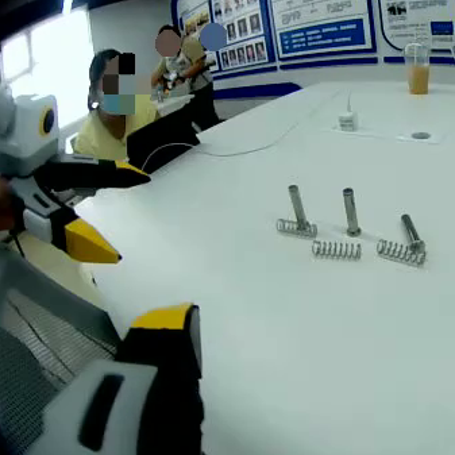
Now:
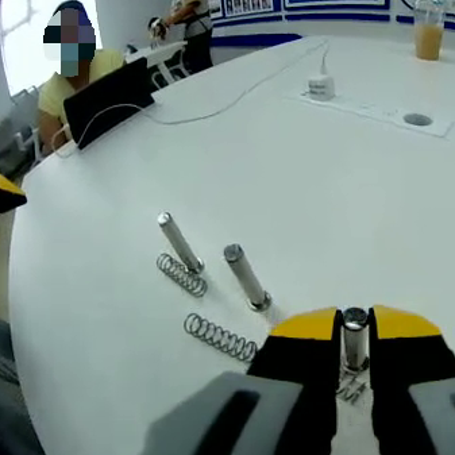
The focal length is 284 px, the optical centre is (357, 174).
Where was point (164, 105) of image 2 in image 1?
[212, 143]
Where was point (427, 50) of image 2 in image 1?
[418, 86]
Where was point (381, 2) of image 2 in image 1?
[368, 45]
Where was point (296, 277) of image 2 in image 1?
[373, 218]
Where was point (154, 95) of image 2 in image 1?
[198, 136]
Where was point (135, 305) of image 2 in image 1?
[263, 253]
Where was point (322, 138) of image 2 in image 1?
[360, 153]
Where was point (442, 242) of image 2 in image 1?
[451, 193]
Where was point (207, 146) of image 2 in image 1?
[275, 165]
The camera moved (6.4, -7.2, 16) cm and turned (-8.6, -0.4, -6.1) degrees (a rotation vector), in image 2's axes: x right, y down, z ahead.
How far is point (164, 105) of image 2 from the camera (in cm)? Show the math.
Same point in image 1: (212, 143)
Lens distortion: too large to triangulate
Depth by eye ~ 51.6 cm
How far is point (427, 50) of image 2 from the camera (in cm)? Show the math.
Same point in image 1: (418, 86)
Lens distortion: too large to triangulate
Depth by eye ~ 68.5 cm
